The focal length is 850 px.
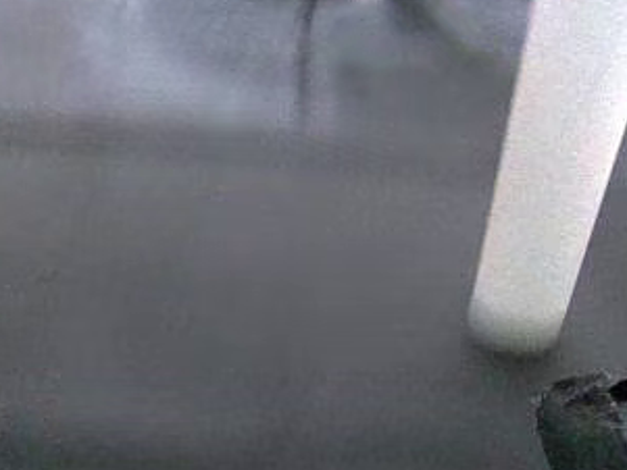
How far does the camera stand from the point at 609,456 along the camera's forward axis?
0.090 metres

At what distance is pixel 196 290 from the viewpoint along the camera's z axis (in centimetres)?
34.2

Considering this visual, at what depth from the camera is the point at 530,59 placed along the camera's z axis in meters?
0.298

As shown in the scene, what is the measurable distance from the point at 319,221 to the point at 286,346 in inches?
4.45

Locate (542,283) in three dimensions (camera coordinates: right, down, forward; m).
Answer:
(0.082, 0.019, 0.320)

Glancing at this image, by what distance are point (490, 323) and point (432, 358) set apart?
31 millimetres

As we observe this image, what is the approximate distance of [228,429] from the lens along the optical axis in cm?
26.3

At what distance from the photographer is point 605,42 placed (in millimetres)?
282

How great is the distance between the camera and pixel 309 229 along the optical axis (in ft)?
1.325

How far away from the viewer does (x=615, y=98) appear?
0.292 metres

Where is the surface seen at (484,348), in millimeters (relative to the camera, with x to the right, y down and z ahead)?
(63, 43, 324)

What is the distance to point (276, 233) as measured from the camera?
15.68 inches

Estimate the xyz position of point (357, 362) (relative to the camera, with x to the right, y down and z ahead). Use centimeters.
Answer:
(1.5, 4.6, 30.7)

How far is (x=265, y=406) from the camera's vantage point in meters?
0.276

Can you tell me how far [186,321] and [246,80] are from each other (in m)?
0.309
